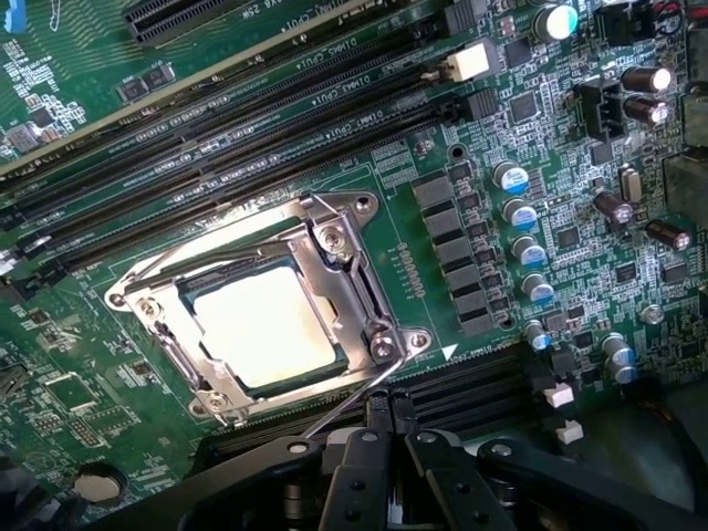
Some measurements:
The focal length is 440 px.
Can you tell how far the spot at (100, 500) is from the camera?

The image puts the spot at (100, 500) at a depth of 19.8 cm.

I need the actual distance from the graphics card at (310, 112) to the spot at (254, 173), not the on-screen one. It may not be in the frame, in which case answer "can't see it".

can't see it

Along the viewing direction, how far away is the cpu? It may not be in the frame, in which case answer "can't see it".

The distance between the lens and the cpu is 15.0 cm.

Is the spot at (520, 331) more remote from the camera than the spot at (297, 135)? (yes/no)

yes

